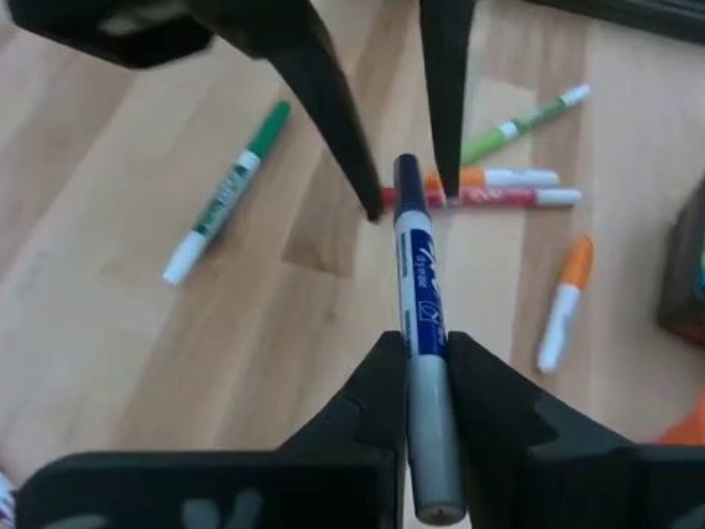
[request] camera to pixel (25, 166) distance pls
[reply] 28.1 cm
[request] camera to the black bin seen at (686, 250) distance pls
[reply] 24.3 cm
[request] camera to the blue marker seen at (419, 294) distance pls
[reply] 10.6 cm
